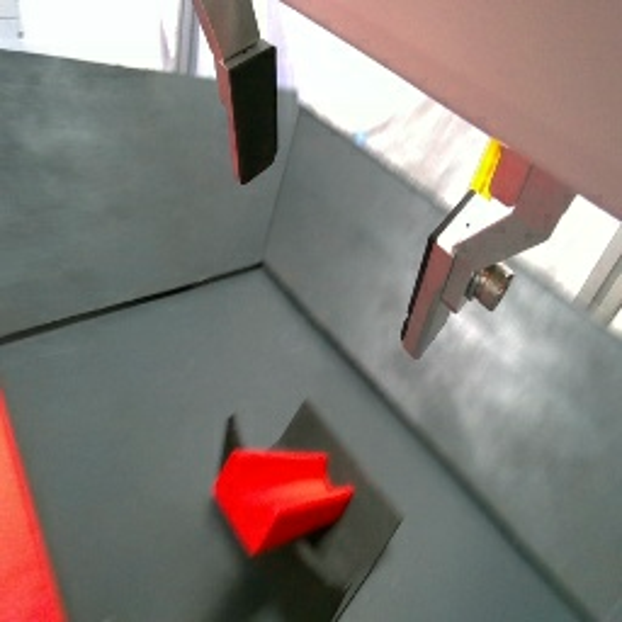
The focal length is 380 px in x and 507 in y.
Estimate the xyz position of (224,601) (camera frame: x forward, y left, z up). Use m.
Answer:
(0.274, 0.057, -0.157)

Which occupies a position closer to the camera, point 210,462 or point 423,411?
point 210,462

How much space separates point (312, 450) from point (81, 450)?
19.8cm

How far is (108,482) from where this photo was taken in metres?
0.30

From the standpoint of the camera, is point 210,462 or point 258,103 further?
point 210,462

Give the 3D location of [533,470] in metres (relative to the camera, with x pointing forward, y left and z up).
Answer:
(0.395, -0.241, -0.123)

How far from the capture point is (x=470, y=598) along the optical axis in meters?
0.33

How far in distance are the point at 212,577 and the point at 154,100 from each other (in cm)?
40.7

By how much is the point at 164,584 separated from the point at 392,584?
7.24 inches

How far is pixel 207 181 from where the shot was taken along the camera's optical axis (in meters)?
0.51

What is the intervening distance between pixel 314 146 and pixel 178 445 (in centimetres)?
41.1

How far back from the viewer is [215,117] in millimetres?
524

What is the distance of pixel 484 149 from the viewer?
0.55 m

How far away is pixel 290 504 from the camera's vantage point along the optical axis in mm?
219

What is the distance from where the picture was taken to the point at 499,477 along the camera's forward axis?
402mm

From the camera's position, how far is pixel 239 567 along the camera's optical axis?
292 millimetres

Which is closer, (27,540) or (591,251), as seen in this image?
(27,540)

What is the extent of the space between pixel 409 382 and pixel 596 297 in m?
0.25

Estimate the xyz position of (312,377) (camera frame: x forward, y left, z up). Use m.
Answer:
(0.456, -0.010, -0.057)

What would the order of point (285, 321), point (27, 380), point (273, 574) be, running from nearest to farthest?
point (273, 574) < point (27, 380) < point (285, 321)

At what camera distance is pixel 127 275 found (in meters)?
0.43

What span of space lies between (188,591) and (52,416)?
0.17 metres

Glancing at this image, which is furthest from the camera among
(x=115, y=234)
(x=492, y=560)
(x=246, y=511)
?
(x=115, y=234)
